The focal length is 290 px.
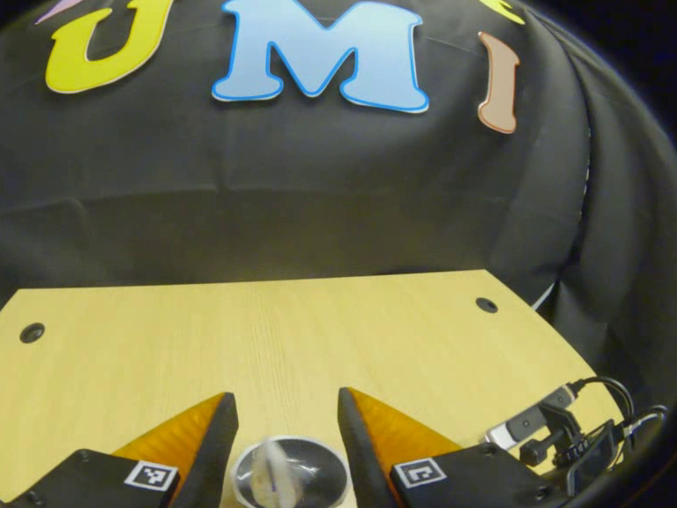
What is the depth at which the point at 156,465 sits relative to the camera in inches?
1.90

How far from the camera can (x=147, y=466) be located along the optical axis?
0.045m

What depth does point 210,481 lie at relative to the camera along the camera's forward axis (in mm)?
57

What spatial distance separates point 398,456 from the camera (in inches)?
2.87

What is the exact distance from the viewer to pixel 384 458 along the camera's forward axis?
0.073 metres

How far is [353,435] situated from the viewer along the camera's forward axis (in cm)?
9.2

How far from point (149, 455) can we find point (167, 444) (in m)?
0.011

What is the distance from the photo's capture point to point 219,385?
1.080 ft

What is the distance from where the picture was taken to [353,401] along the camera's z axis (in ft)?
0.397

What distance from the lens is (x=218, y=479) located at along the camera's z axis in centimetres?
6.5

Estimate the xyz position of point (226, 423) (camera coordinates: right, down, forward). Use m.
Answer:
(-0.047, 0.087, 0.096)

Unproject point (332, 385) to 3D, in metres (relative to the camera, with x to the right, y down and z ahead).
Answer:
(-0.001, 0.215, 0.364)

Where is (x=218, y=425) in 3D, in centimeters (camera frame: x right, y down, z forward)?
(-4.7, 8.1, 8.8)
